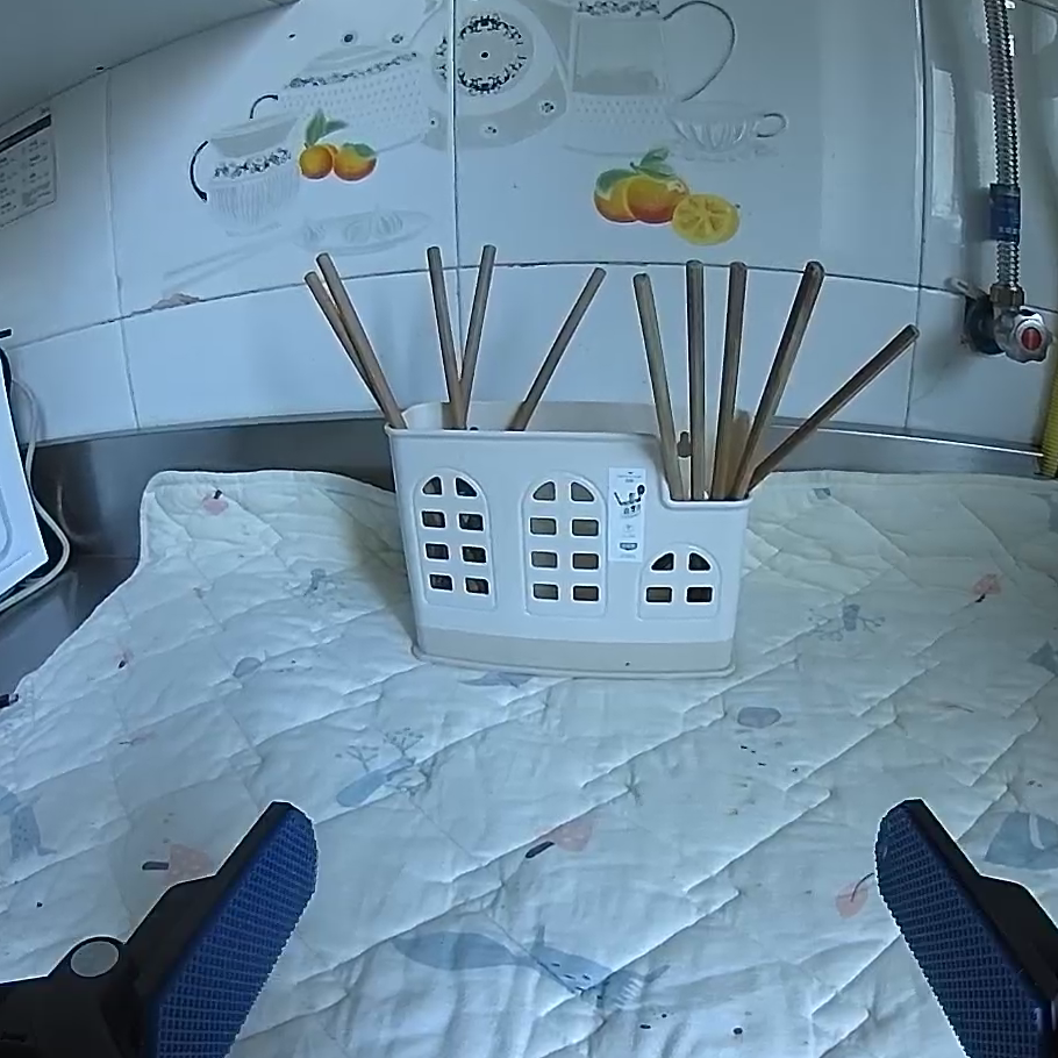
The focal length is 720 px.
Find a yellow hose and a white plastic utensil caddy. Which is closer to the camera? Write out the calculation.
Yellow hose: at (1055, 409), depth ~ 44.4 cm
White plastic utensil caddy: at (550, 551), depth ~ 37.9 cm
Compare the depths: 37.9 < 44.4
Answer: white plastic utensil caddy
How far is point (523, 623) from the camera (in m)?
0.40
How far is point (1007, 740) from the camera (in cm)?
34.4
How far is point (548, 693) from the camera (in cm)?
39.5
